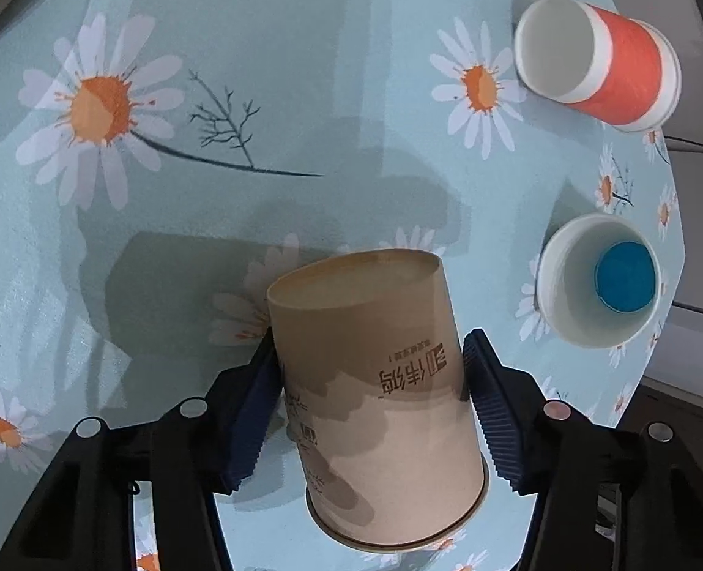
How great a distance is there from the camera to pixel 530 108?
168 millimetres

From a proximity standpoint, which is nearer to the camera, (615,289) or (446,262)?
(446,262)

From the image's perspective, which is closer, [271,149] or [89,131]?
[89,131]

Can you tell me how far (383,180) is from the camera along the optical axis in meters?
0.140

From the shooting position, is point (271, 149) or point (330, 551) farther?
point (330, 551)

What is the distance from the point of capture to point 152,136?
99 mm

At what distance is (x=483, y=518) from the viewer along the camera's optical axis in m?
0.266

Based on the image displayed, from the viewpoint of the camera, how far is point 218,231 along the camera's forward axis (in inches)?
4.64

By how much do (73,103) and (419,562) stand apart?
1.151ft

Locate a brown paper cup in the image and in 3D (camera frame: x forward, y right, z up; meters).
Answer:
(374,381), at (0.088, 0.005, -0.023)

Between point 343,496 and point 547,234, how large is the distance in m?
0.179

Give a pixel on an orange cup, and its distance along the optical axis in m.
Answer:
(600, 71), 0.119 m

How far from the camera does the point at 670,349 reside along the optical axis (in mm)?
646

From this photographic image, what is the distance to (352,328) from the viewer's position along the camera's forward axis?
0.086 metres

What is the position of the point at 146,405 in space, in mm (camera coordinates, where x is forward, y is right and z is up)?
(120, -76, -46)

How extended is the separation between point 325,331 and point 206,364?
0.210ft

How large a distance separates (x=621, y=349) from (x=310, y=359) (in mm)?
370

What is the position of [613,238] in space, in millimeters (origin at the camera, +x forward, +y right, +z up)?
(204, 172, 26)

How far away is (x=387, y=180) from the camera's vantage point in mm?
141
